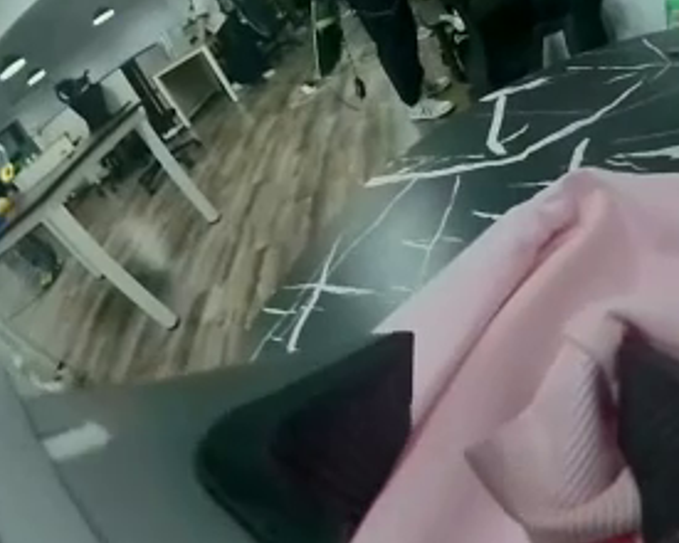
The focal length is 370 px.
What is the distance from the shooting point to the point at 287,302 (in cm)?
29.8

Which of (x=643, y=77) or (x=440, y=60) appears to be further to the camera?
(x=440, y=60)

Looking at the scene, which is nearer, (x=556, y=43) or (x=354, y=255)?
(x=354, y=255)

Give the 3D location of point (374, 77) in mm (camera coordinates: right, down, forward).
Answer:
(175, -1425, 2609)

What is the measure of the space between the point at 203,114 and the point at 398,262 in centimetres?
468.6

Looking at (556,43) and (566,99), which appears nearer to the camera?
(566,99)

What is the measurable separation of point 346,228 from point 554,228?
178 millimetres

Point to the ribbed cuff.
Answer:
(559, 472)

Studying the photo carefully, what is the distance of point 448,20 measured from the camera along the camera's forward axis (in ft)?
2.992

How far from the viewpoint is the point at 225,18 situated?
12.273ft

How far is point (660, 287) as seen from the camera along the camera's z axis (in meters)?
0.136

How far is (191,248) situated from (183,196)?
79.9 centimetres

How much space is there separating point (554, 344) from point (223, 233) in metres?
2.107

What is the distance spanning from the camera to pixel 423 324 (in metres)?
0.179

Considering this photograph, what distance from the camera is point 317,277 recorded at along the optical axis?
0.972 ft

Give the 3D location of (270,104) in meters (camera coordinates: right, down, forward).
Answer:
(-0.703, -1.442, 3.356)

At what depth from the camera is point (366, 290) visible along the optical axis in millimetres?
261

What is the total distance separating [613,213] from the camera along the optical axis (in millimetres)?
160
